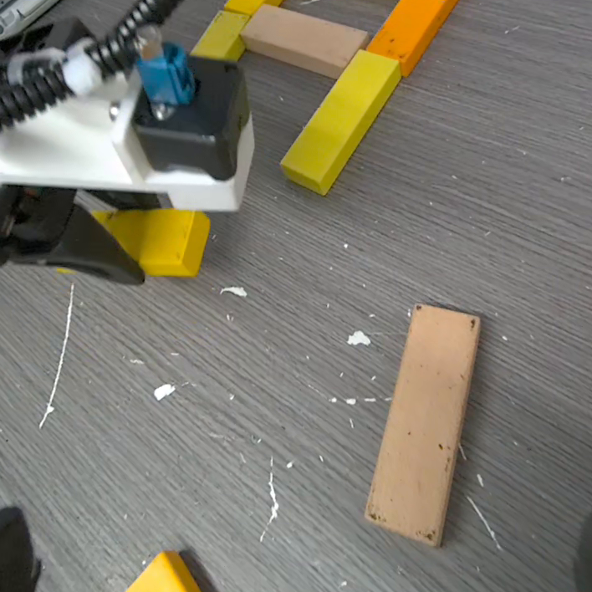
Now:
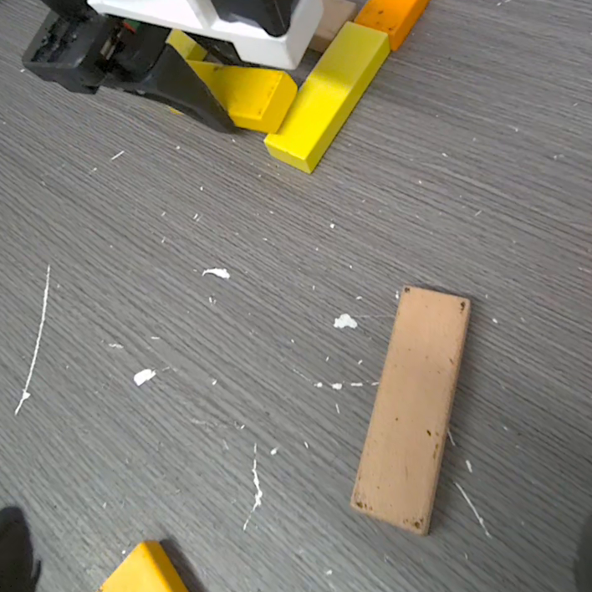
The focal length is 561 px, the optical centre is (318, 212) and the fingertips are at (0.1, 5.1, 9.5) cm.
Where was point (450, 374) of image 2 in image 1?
[461, 390]
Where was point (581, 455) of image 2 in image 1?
[590, 470]
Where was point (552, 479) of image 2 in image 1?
[561, 493]
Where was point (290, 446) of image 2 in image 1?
[306, 460]
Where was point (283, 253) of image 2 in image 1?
[299, 272]
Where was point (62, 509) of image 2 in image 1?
[84, 520]
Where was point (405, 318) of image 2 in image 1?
[416, 336]
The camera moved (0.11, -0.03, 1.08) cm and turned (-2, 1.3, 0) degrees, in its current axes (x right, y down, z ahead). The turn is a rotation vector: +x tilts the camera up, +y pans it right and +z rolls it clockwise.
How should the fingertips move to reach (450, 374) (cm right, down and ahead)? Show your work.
Match in image 1: (461, 390)
Lens distortion: small
With the camera's turn undone = (461, 390) rotated by (2, -1.3, 0) degrees = (446, 368)
Disparity in y = 368 - 374 = -6 px, too small to triangulate
Estimated depth ≈ 23.3 cm
Right of the camera ≈ 5.5 cm
Down from the camera ≈ 6.3 cm
Offset = (right, down, depth) - fingertips = (5.5, 6.3, 23.3) - (0.1, 5.1, 9.5) = (5.4, 1.2, 13.8) cm
If I closed now, would that point be between the fingertips? no
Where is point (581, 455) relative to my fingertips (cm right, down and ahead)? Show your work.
Match in image 1: (590, 470)
Lens distortion: small, but non-square pixels can throw off triangulation
Estimated depth ≈ 21.9 cm
Right of the camera ≈ 10.3 cm
Down from the camera ≈ 8.9 cm
Offset = (right, down, depth) - fingertips = (10.3, 8.9, 21.9) - (0.1, 5.1, 9.5) = (10.2, 3.8, 12.4) cm
If I closed now, would that point be between the fingertips? no
